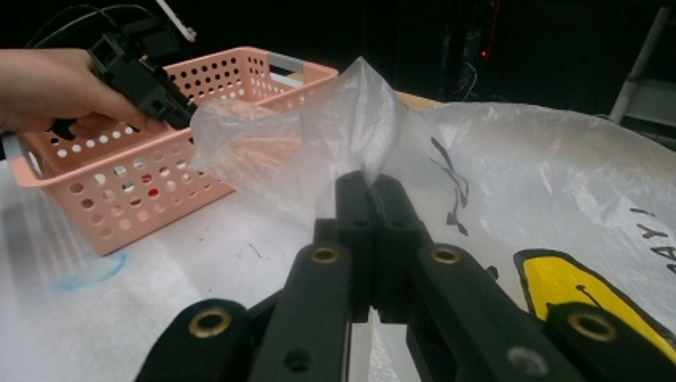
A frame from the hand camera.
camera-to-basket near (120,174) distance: 26.9 centimetres
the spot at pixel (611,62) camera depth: 133.3 centimetres
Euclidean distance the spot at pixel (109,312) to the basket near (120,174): 10.3 centimetres
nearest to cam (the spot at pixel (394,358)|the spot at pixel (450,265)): the spot at pixel (450,265)
